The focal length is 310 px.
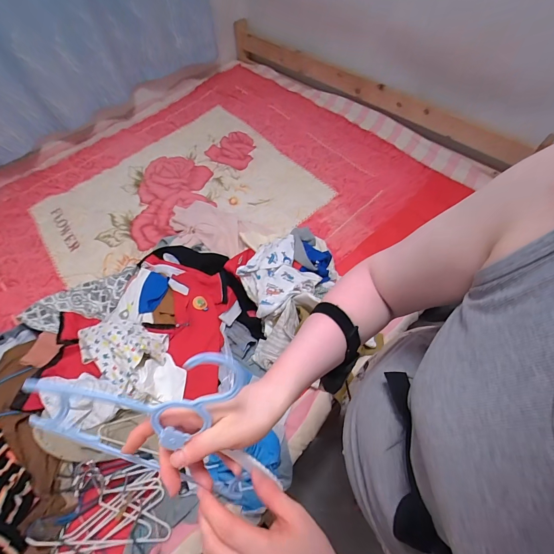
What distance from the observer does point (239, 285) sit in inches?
42.69

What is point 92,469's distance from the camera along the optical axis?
2.688 ft

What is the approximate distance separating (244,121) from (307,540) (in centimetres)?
177.5

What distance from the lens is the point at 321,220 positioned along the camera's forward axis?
1293 millimetres

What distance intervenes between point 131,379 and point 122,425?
0.144 meters

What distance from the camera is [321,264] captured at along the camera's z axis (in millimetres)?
1047

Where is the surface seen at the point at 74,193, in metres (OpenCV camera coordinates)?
(-0.930, -0.383, 1.418)

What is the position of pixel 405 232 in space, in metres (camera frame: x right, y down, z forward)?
(0.504, -0.174, 1.213)

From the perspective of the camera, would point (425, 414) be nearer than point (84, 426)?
Yes

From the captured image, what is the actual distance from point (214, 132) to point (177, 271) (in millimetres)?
913

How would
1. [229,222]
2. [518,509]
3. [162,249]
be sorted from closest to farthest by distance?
[518,509]
[162,249]
[229,222]

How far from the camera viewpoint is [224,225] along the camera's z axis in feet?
4.062

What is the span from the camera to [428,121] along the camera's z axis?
52.51 inches

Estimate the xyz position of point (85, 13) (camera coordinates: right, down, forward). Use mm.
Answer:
(-787, -1084, 1273)

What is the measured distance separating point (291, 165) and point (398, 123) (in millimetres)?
528

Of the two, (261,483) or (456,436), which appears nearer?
(456,436)

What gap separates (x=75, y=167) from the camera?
5.057 feet

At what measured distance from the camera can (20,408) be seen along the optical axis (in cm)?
85.9

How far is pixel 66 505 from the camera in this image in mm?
801

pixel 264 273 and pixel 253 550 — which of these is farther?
pixel 264 273

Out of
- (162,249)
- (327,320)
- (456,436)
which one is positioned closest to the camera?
(456,436)

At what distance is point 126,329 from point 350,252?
2.723 feet
